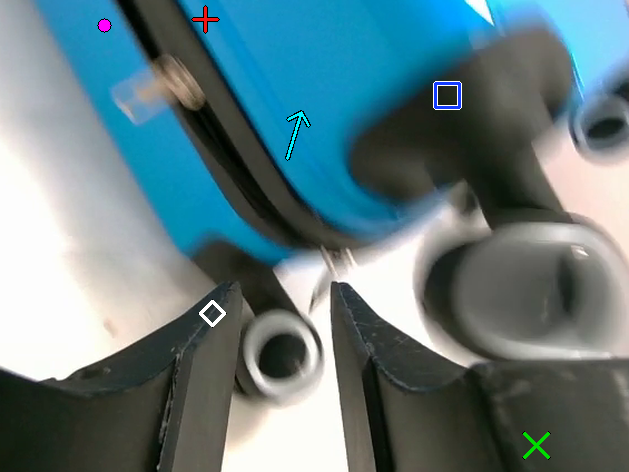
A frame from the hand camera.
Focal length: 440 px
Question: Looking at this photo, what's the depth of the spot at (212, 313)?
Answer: 10.9 cm

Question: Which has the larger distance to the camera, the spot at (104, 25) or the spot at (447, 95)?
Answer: the spot at (104, 25)

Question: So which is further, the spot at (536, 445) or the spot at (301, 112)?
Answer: the spot at (301, 112)

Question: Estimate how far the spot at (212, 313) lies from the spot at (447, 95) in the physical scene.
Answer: 10.3 cm

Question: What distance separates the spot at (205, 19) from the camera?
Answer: 17.5 cm

